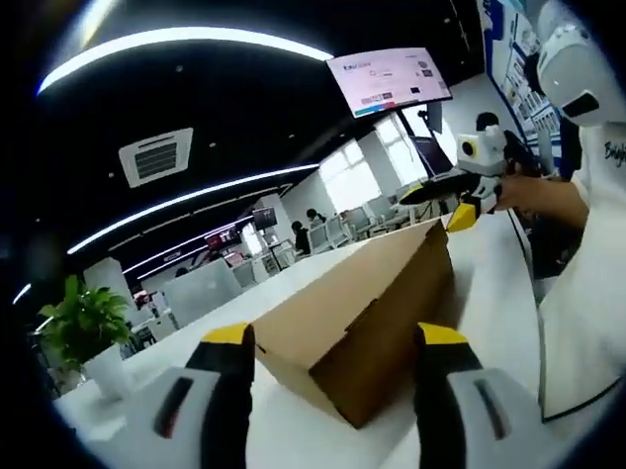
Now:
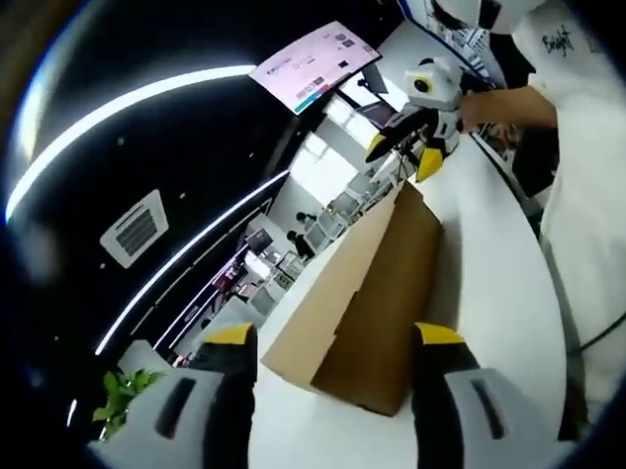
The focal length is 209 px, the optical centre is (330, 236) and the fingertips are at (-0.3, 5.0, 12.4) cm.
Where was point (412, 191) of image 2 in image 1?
[442, 232]
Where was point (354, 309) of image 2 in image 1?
[368, 314]
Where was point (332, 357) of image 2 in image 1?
[335, 353]
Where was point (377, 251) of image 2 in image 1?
[401, 271]
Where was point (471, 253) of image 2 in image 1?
[473, 311]
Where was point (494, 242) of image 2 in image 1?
[499, 307]
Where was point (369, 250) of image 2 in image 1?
[392, 267]
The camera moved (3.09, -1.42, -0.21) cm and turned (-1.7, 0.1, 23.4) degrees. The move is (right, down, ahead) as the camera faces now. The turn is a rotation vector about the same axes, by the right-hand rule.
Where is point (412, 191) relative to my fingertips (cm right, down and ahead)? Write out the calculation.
Same point in image 1: (442, 232)
Lens distortion: too large to triangulate
Depth by eye ≈ 30.0 cm
Right of the camera ≈ 12.8 cm
Down from the camera ≈ -7.0 cm
Offset = (right, down, depth) - fingertips = (12.8, -7.0, 30.0) - (-0.3, 5.0, 12.4) = (13.1, -12.0, 17.6) cm
If I closed now, would that point be between the fingertips? no
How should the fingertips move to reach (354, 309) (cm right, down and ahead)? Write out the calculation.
Same point in image 1: (368, 314)
Lens distortion: small
With the camera's turn undone = (368, 314) rotated by (1.7, -0.1, -23.4) degrees = (394, 286)
Parallax in x = 394 - 354 = 40 px
Pixels from centre = 394 - 330 = 64 px
Depth = (focal length × move right - pixels from centre × move ahead) / parallax = (209 × 3.09 - 64 × (-0.21)) / 40 = (645.81 - (-13.44)) / 40 = 659.25 / 40 = 16.5 cm
Right of the camera ≈ 2.0 cm
Down from the camera ≈ 6.0 cm
Offset = (right, down, depth) - fingertips = (2.0, 6.0, 16.5) - (-0.3, 5.0, 12.4) = (2.3, 1.0, 4.1) cm
If I closed now, would that point be between the fingertips? no
